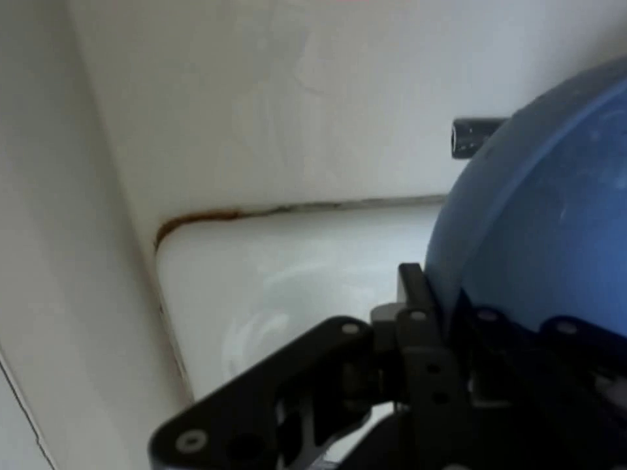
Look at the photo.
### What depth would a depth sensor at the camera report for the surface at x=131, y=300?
Roughly 29.3 centimeters

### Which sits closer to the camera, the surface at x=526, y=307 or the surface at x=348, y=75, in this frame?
The surface at x=526, y=307

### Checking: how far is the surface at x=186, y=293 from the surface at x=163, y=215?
Roughly 5.0 centimeters

